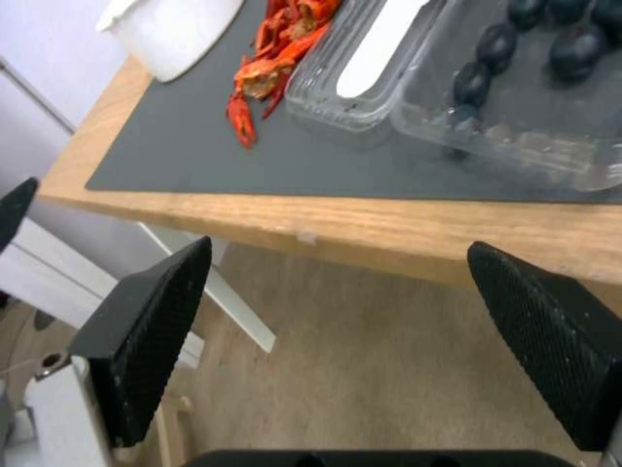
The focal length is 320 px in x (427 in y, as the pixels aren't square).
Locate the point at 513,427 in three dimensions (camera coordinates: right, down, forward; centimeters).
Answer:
(45.7, 33.2, 71.2)

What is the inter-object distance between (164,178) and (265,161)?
157mm

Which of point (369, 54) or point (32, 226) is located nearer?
point (369, 54)

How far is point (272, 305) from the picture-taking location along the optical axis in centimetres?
120.8

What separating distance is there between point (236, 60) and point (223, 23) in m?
0.08

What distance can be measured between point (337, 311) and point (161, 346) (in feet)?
3.28

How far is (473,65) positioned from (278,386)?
39.64 inches

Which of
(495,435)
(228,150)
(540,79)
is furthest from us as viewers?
(495,435)

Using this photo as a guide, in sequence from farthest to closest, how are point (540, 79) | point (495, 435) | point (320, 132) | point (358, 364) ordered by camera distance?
point (358, 364) → point (495, 435) → point (320, 132) → point (540, 79)

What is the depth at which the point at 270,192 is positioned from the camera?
9.23 inches

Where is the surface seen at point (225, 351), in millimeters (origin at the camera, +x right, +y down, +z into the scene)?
(-345, 345, 1229)

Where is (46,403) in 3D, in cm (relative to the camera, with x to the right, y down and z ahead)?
(-5.3, 2.5, 6.2)

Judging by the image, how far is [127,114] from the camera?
536 millimetres

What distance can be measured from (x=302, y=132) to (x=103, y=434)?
0.21 meters

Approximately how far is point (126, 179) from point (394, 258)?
1.240 ft

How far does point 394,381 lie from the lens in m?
0.88

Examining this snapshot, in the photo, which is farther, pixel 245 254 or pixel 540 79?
pixel 245 254

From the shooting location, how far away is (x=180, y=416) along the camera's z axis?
3.757ft

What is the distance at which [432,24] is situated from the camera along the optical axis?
22.1 cm

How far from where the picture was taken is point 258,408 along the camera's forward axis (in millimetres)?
1053

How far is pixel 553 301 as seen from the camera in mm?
82

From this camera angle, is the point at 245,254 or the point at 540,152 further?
the point at 245,254

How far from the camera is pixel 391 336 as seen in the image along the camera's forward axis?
937 millimetres
